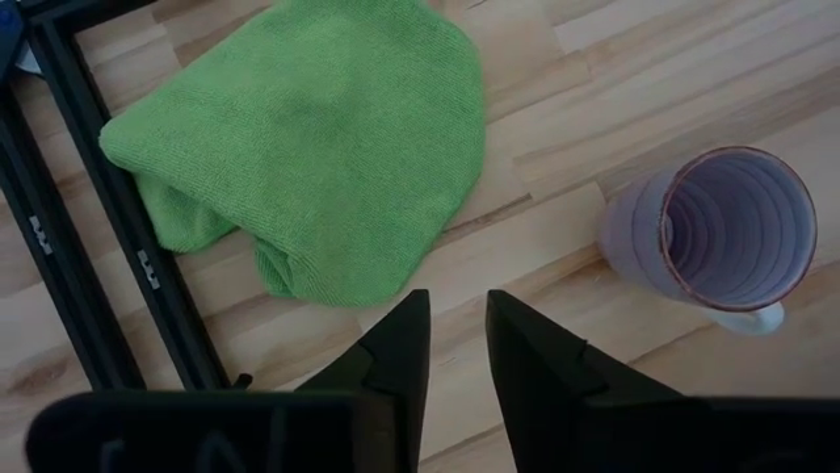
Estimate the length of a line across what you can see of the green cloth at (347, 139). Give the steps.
Real size ≈ 24.6 cm
Endpoints: (189, 252), (476, 49)
Size in pixels = √((476 - 189)² + (252 - 49)²) = 352 px
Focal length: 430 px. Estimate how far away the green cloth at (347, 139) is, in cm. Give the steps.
Distance = focal length × real size / size in pixels = 430 × 24.6 / 352 = 30.1 cm
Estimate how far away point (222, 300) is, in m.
0.307
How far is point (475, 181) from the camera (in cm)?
31.1
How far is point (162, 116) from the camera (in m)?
0.268
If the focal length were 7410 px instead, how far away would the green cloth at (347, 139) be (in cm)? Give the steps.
Distance = focal length × real size / size in pixels = 7410 × 24.6 / 352 = 517.9 cm
